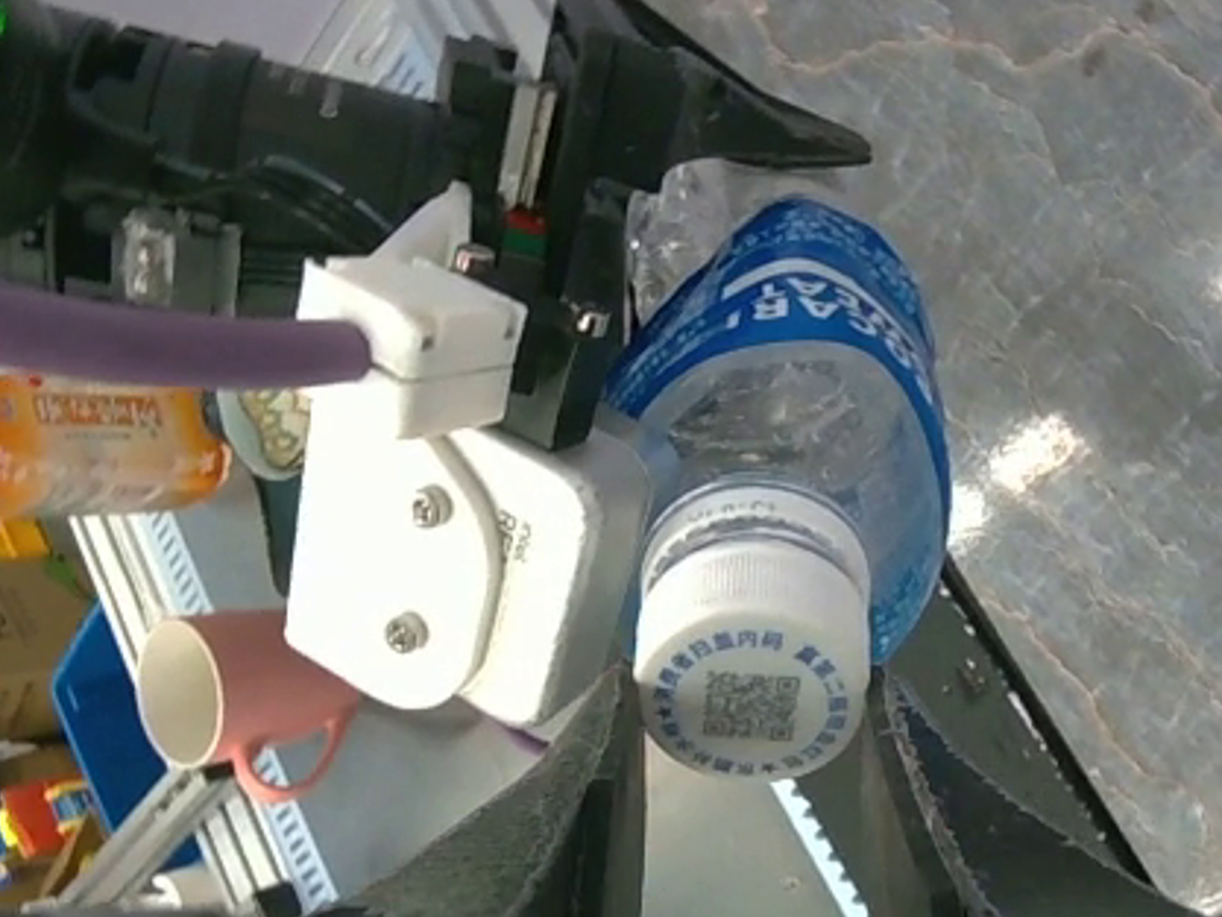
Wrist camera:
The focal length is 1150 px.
Let's figure out how wide the round white cap near <751, 628> is.
=> 2.7 cm
Which is closer to the camera if you compare the bottle near <783, 367> and the round white cap near <751, 628>?
a. the round white cap
b. the bottle
=> a.
Find the distance between the blue label near <801, 276> and the camera.
a. 2.4 cm
b. 9.5 cm
c. 4.8 cm
d. 18.9 cm
=> d.
